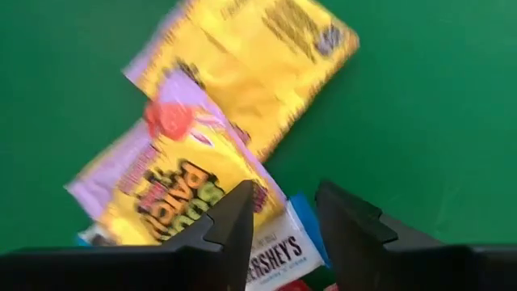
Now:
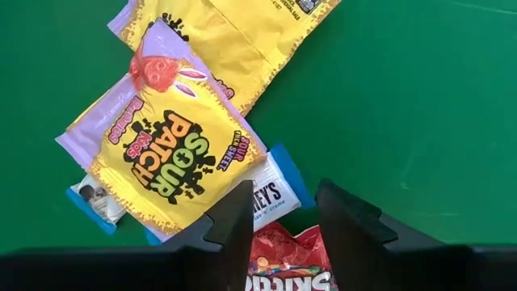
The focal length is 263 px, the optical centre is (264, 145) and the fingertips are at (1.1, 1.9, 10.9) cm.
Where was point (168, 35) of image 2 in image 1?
[184, 82]
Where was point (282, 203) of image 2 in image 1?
[303, 260]
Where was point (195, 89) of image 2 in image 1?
[211, 137]
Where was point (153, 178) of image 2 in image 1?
[166, 230]
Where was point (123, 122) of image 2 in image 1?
[136, 171]
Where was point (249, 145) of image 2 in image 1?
[267, 194]
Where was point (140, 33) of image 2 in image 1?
[156, 79]
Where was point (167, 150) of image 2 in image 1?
[181, 202]
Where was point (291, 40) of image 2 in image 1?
[308, 83]
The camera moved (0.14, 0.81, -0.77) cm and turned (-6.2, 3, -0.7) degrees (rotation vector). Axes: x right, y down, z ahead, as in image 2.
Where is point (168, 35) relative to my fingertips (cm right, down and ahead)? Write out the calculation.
In image 1: (184, 82)
Lens distortion: small, but there's too little parallax to triangulate reliably
Depth by eye ≈ 11.1 cm
Right of the camera = (x - centre x) · depth / focal length = (168 - 264) · 11.1 / 263 = -4.1 cm
Down from the camera = (y - centre y) · depth / focal length = (35 - 145) · 11.1 / 263 = -4.6 cm
Offset = (right, down, depth) - fingertips = (-4.1, -4.6, 11.1) - (1.1, 1.9, 10.9) = (-5.2, -6.5, 0.2) cm
Would closing now pinch that exact spot? no
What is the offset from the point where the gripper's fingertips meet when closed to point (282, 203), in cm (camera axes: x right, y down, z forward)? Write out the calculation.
In image 1: (303, 260)
Lens distortion: small
With the camera's turn undone = (303, 260) rotated by (6.2, -3, 0.7) degrees = (287, 227)
Shift in y = 227 - 203 = 24 px
Pixels from centre = 227 - 145 = 82 px
Depth = (focal length · move down - pixels from centre · move ahead) / shift = (263 · 0.81 - 82 · (-0.77)) / 24 = (213.03 - (-63.14)) / 24 = 276.17 / 24 = 11.5 cm
Right of the camera = (x - centre x) · depth / focal length = (282 - 264) · 11.5 / 263 = 0.8 cm
Down from the camera = (y - centre y) · depth / focal length = (203 - 145) · 11.5 / 263 = 2.5 cm
Offset = (right, down, depth) - fingertips = (0.8, 2.5, 11.5) - (1.1, 1.9, 10.9) = (-0.3, 0.6, 0.6) cm
Would closing now pinch that exact spot? yes
